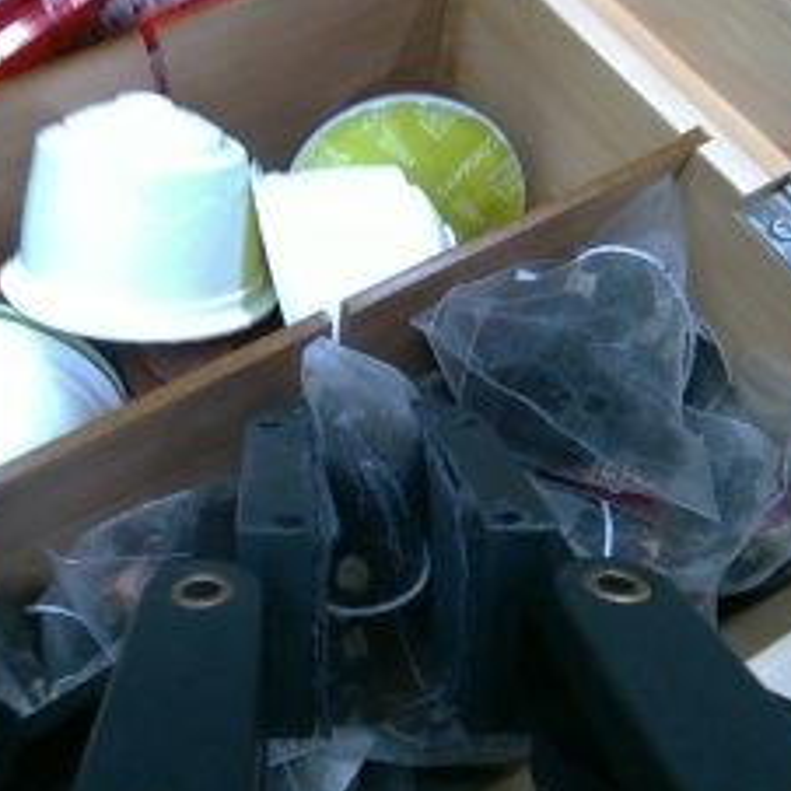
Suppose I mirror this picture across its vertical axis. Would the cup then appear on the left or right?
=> Right.
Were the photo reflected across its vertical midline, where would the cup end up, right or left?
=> Right.
